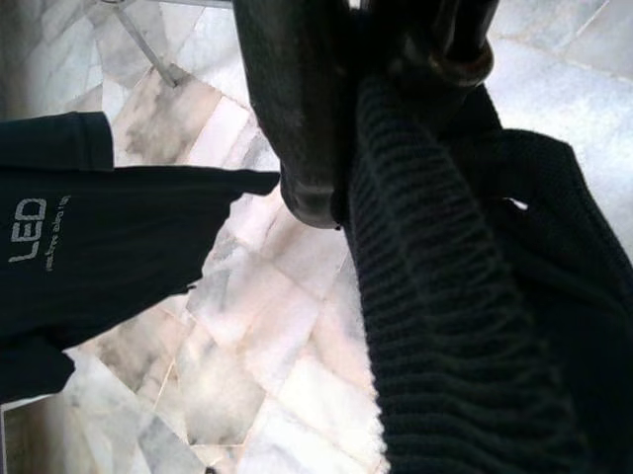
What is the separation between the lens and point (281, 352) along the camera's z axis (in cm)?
91.3

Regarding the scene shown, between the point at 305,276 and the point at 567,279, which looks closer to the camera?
the point at 567,279

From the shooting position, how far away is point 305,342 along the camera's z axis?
34.64 inches

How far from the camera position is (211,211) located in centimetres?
63.1

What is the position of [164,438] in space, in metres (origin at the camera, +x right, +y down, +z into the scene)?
(-0.439, 0.587, 1.150)

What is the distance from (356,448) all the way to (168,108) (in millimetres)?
1000

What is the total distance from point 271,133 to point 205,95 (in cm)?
107.4

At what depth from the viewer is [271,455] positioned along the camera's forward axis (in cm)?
92.8

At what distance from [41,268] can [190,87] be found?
0.728 meters

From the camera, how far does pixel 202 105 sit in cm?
105.0

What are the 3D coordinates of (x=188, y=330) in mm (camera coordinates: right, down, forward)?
(-347, 251, 1088)

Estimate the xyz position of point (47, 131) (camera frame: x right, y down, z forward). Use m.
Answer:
(-0.250, -0.101, 0.370)

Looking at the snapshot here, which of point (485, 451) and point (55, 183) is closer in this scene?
point (485, 451)

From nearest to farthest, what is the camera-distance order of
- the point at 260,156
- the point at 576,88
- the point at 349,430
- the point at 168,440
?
the point at 576,88 → the point at 349,430 → the point at 260,156 → the point at 168,440

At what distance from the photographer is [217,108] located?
3.349 feet

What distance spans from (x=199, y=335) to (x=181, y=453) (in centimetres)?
35.7

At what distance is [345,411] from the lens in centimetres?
82.3

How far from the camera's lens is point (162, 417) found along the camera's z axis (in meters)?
1.153

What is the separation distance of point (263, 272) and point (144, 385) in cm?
60.2

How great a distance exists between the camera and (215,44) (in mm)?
1021

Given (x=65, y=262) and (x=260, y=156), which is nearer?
(x=65, y=262)

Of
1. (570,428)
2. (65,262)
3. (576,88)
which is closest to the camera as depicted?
(570,428)

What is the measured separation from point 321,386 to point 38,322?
54.3cm
